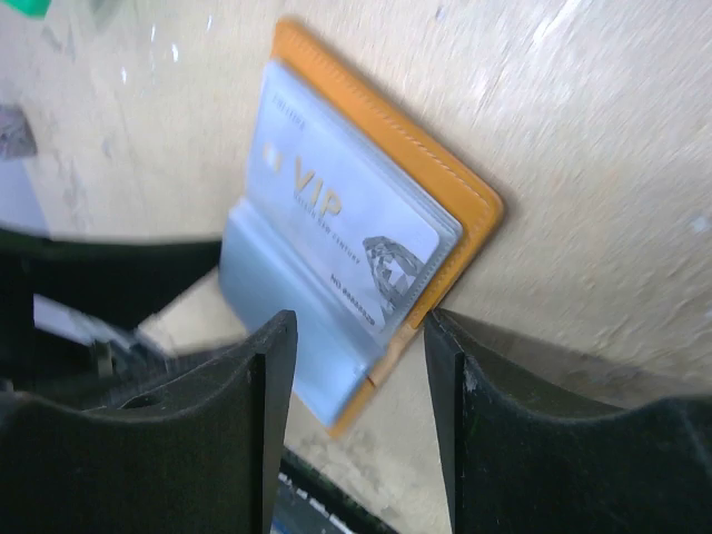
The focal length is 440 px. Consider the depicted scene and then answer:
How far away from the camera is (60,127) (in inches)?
15.14

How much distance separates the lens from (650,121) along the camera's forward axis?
0.295 feet

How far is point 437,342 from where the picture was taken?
0.125 m

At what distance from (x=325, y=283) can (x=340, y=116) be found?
6.3 cm

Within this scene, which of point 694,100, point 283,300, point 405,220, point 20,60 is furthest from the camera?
point 20,60

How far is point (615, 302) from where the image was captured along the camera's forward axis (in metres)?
0.107

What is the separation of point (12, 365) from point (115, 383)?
0.051 meters

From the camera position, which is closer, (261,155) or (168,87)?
(261,155)

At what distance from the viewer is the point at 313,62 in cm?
14.3

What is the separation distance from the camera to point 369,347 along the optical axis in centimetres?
16.5

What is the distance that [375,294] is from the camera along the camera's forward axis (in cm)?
15.2

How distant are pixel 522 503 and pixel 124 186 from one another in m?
0.342

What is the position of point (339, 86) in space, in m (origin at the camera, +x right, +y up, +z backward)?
(-0.007, 0.059, -0.138)

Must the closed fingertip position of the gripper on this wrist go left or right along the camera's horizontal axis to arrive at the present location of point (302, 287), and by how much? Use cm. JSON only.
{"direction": "left", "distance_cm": 2.4}

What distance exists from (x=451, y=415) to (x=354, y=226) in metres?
0.070

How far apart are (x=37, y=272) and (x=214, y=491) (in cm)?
17.1

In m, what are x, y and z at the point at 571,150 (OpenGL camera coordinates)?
(0.049, 0.029, -0.103)

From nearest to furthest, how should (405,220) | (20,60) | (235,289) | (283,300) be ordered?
(405,220) < (283,300) < (235,289) < (20,60)

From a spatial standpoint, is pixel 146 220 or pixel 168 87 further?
pixel 146 220

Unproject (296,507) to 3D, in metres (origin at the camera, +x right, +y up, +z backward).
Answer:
(-0.045, -0.159, -0.294)

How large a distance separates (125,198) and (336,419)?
0.804 ft

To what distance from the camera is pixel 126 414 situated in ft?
0.199

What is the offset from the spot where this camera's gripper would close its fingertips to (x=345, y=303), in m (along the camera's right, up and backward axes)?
(-0.006, 0.004, -0.017)

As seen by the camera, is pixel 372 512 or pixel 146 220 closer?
pixel 372 512

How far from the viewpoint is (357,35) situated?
13.3 centimetres

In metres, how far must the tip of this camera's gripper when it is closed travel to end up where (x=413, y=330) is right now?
0.019

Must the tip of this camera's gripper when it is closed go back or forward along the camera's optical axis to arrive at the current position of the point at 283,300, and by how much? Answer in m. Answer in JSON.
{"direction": "forward", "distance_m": 0.044}
